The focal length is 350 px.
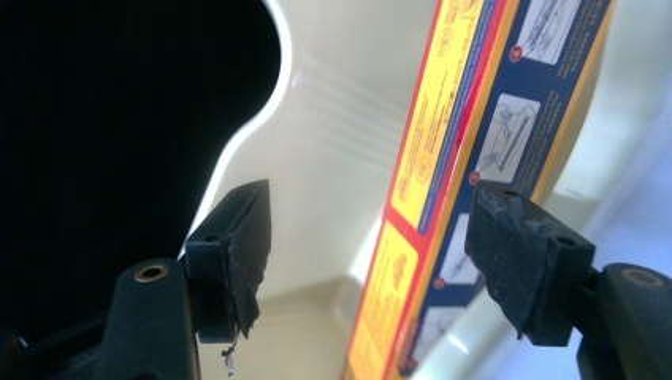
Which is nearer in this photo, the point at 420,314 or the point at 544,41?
the point at 544,41

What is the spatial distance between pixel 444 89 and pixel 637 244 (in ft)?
0.482

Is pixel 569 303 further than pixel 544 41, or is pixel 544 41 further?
pixel 544 41

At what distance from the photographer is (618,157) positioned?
19.1 centimetres

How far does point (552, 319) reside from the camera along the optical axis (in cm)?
7.0

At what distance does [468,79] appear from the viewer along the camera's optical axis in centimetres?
12.5

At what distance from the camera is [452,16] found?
0.443 feet

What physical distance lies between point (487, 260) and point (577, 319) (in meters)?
0.026

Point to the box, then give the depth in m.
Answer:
[444,159], 0.133 m

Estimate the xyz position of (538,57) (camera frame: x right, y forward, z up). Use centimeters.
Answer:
(7.3, 12.3, 4.8)

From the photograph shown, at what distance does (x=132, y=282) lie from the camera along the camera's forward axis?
0.065m

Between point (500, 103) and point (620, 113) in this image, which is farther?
point (620, 113)

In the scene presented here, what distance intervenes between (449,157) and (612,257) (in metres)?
0.136

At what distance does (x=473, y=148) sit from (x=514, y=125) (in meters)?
0.019

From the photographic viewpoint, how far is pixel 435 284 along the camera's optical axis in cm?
14.3

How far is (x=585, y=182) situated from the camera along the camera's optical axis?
197 millimetres

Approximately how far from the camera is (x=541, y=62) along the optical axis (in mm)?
124

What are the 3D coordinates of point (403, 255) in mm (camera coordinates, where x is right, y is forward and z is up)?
(30, 152, -29)
